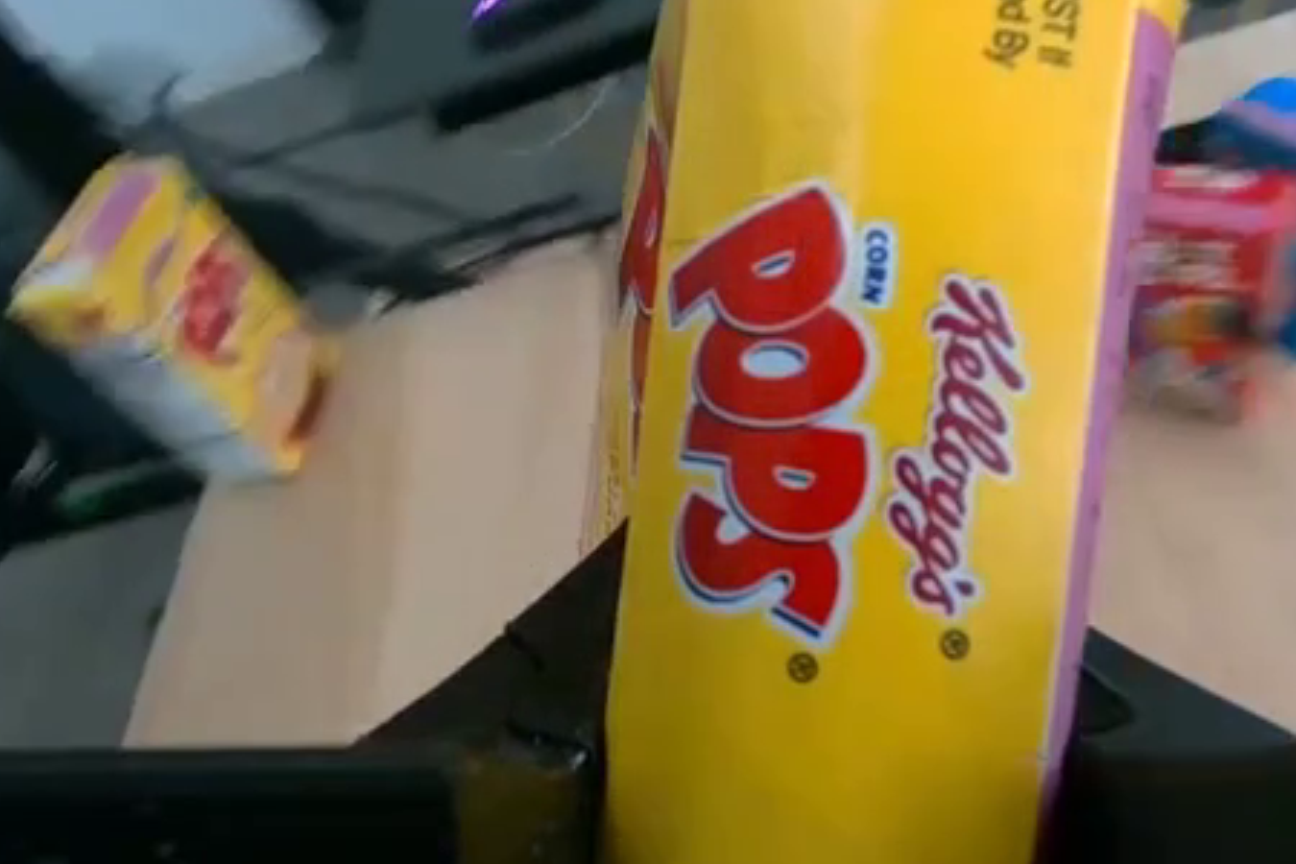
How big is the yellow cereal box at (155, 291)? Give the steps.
Real size ≈ 12.8 cm
Edges: (65, 214), (308, 422)
Apparent size = √((308 − 65)² + (422 − 214)²) = 320 px
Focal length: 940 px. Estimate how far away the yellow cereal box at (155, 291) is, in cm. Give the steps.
Distance from the camera = focal length × real size / apparent size = 940 × 12.8 / 320 = 37.6 cm
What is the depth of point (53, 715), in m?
1.71
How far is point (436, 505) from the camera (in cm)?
38.5
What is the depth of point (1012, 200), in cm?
6.4
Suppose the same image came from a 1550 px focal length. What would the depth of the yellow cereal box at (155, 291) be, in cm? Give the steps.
Distance from the camera = focal length × real size / apparent size = 1550 × 12.8 / 320 = 62.0 cm
